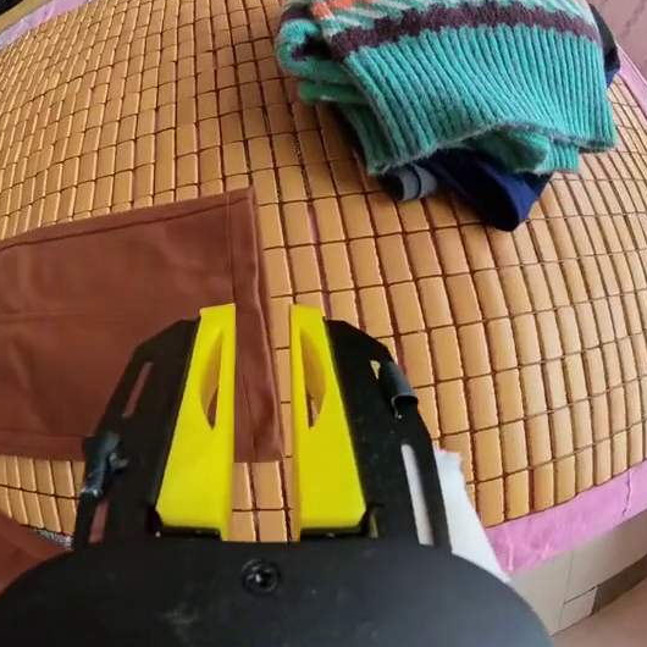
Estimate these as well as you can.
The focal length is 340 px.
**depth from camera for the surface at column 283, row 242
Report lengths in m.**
0.260 m

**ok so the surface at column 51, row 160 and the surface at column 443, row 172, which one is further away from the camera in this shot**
The surface at column 51, row 160

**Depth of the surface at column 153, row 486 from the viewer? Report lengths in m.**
0.059 m

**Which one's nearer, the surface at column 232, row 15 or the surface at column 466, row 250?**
The surface at column 466, row 250

